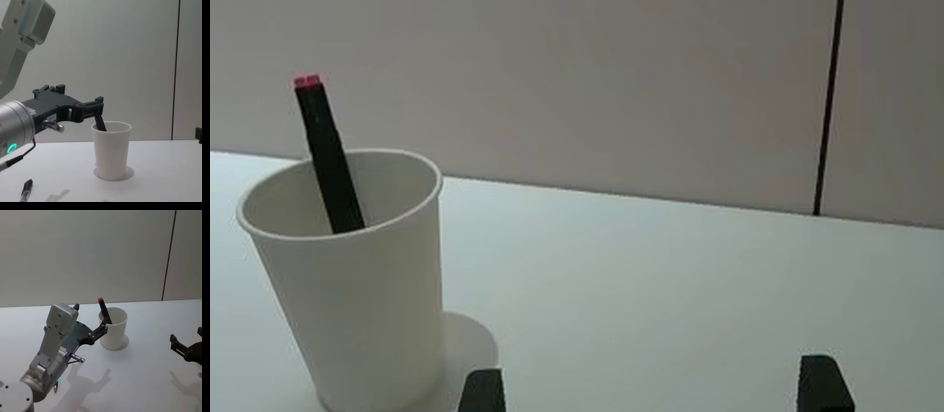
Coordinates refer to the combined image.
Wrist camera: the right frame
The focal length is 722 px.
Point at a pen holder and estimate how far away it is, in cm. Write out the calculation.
Position in the image: (362, 283)
Endpoints: (286, 316), (438, 246)
Size in pixels = √((438 − 286)² + (316 − 246)²) = 167 px
Actual size ≈ 7.4 cm
Depth = focal length × actual size / size in pixels = 722 × 7.4 / 167 = 32.0 cm
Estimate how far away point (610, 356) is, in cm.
39.4
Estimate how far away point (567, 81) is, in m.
0.526
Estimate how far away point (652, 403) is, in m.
0.364
